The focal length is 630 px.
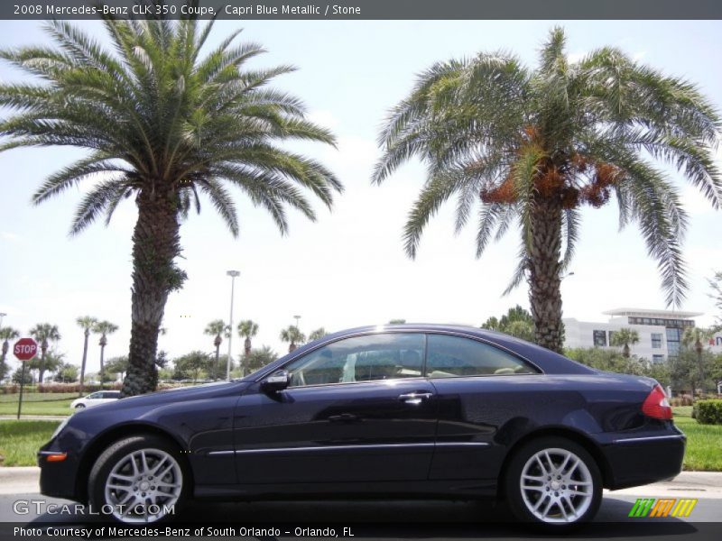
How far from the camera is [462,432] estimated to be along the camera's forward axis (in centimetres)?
440

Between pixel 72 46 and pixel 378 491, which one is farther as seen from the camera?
pixel 72 46

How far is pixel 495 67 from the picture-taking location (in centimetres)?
1144

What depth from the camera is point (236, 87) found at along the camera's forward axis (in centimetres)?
1355

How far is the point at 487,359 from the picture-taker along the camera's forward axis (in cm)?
477

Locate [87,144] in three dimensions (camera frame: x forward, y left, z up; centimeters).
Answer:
(1321, 578, 266)

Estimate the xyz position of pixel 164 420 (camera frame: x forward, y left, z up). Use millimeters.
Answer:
(4445, 1395, -1068)

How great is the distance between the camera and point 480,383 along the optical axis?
15.0ft

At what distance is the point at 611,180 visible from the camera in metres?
11.9

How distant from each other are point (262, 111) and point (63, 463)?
10045mm

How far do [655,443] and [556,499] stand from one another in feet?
2.70

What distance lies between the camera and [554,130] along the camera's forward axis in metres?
11.9

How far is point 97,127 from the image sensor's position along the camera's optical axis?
1260cm

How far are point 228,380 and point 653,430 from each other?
3.21m

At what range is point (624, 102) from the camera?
1073cm

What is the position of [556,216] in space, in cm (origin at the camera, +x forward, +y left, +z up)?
(1192, -372, 102)

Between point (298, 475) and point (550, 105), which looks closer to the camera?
point (298, 475)

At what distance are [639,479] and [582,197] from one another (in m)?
8.40

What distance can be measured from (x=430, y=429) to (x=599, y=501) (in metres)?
1.26

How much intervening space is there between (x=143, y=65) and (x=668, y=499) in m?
11.8
